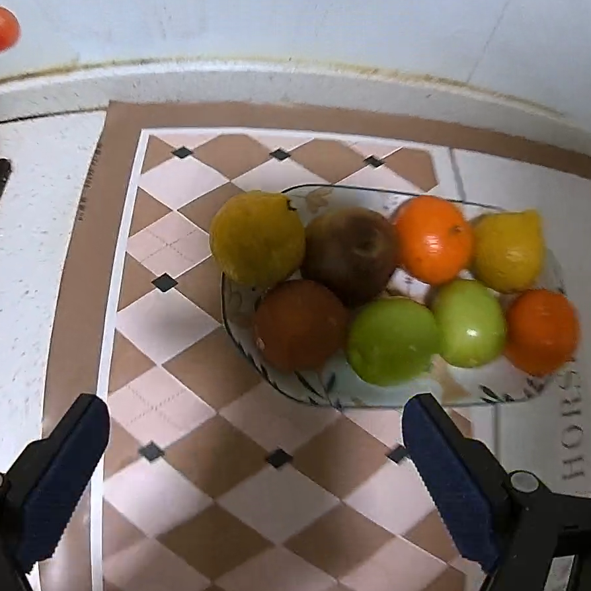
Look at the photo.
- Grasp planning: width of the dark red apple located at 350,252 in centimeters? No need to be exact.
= 6
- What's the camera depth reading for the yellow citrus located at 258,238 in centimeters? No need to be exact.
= 22
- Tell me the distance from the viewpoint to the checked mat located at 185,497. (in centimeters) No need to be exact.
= 24
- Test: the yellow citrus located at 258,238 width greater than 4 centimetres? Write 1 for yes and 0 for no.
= 1
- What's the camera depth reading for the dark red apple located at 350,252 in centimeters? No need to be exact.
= 23
